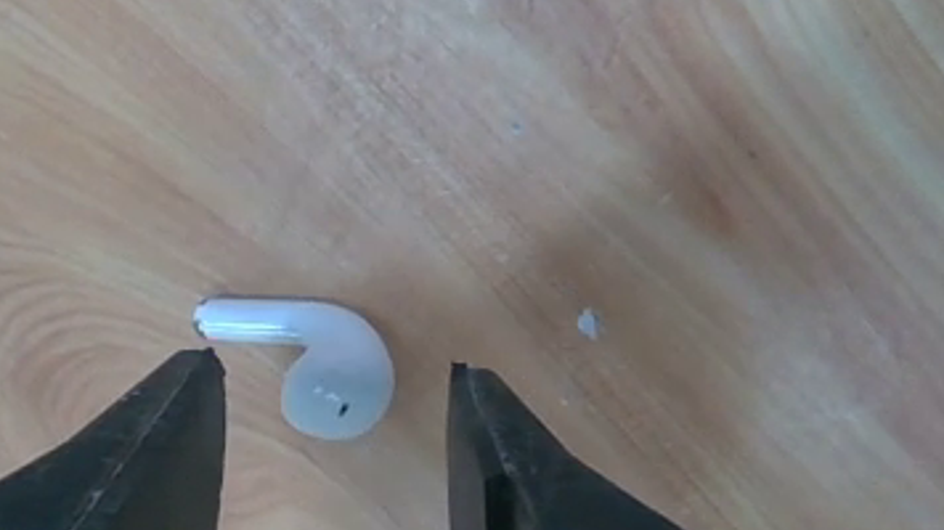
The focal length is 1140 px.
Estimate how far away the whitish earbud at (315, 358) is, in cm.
16.9
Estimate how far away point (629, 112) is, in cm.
15.2
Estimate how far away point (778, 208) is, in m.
0.15
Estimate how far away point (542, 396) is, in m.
0.16
